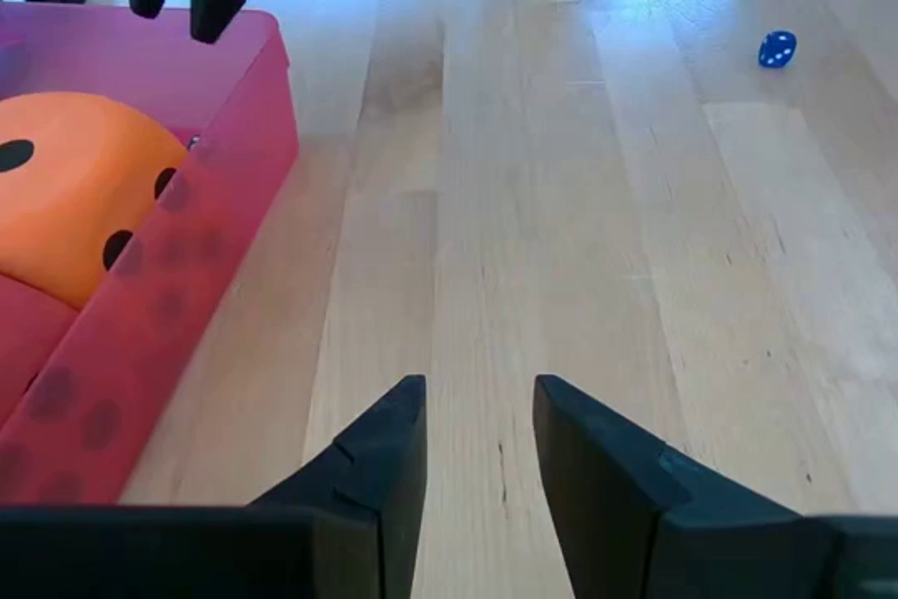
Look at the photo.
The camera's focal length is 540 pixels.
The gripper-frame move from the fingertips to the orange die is 5.4 in to the left, 1.2 in up and 3.0 in forward.
